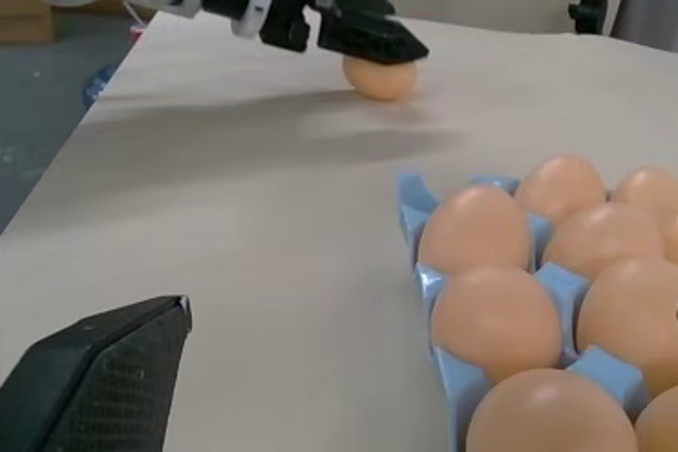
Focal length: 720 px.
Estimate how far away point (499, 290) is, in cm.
24.3
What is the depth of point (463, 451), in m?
0.206
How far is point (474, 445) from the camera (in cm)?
19.7
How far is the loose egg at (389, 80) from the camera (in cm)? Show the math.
Actual size ≈ 4.9 cm
Edge pixels: (346, 76), (417, 84)
Size in pixels = sqrt((417 - 346)^2 + (84 - 76)^2) = 71 px
Distance from the camera = focal length * actual size / size in pixels = 720 * 4.9 / 71 = 49.7 cm
